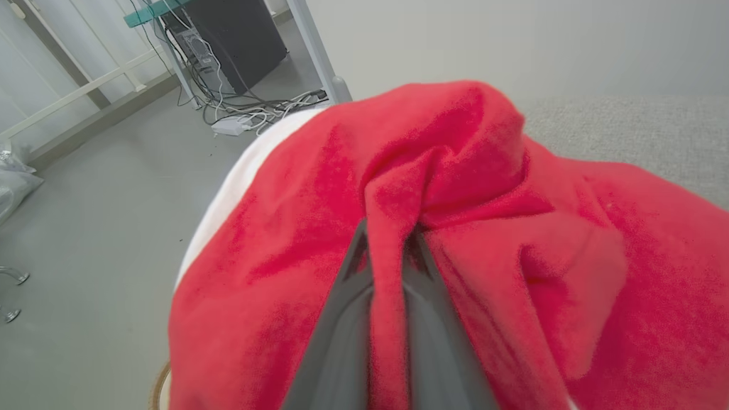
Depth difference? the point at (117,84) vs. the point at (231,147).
86 centimetres
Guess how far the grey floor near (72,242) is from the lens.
125 centimetres
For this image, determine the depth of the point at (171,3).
143 centimetres
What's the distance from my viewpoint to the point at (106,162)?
170 centimetres
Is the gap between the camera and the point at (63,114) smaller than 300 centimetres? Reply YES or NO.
YES
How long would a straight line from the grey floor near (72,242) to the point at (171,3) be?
99 centimetres
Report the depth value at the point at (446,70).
65 centimetres
